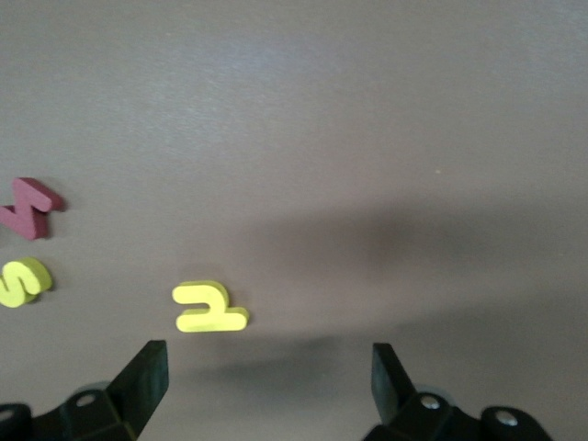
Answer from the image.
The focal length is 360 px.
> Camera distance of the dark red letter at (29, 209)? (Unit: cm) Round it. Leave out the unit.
16
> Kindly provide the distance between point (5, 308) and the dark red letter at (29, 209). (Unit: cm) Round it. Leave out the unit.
6
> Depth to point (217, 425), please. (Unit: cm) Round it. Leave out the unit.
19
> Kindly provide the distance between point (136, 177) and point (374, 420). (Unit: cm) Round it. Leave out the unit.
17
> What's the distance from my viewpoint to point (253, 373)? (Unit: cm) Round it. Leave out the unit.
18
